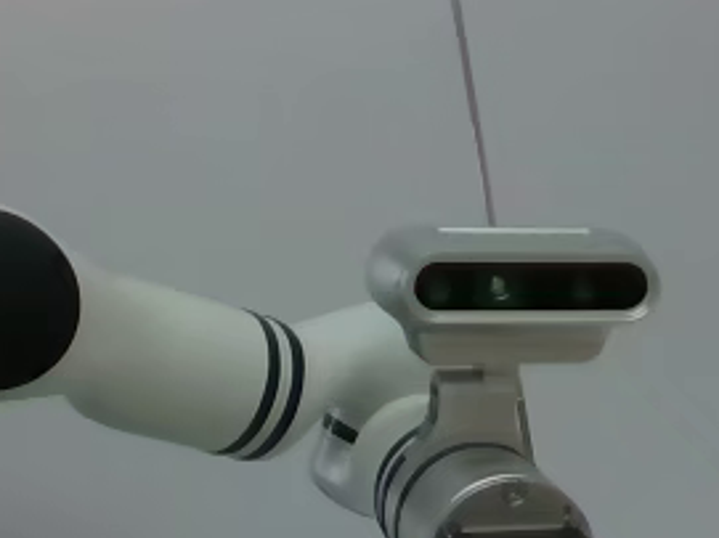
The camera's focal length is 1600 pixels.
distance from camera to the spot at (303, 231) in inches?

The camera is 35.7 inches from the spot at (303, 231).

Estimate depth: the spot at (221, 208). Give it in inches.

The depth is 35.5 inches.

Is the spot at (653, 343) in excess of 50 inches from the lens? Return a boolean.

False

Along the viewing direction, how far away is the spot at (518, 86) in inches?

About 36.2 inches from the camera.

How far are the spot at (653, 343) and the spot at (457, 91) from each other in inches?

The distance is about 7.3 inches.

